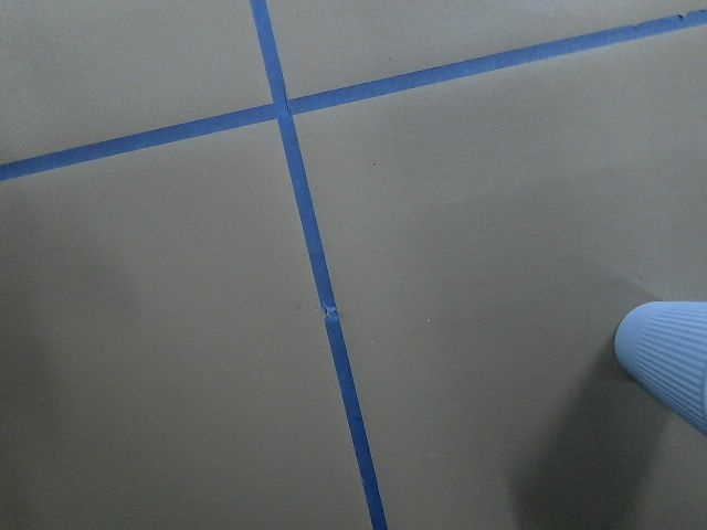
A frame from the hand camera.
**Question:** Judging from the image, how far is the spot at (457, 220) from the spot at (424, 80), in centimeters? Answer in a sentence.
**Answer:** A straight line from the spot at (457, 220) to the spot at (424, 80) would be 9.2 cm long.

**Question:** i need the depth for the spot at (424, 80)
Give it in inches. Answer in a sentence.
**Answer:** Looking through the camera, the spot at (424, 80) is about 13.0 in away.

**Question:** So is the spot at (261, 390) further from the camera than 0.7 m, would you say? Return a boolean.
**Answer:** False

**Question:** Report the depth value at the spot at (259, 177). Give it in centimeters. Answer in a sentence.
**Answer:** The distance from the camera to the spot at (259, 177) is 33.0 cm.

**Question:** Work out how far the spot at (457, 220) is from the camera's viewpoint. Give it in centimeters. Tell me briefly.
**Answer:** The spot at (457, 220) sits 33.6 cm from the camera.

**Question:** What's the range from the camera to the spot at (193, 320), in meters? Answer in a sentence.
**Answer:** In camera coordinates, the spot at (193, 320) has a depth of 0.335 m.

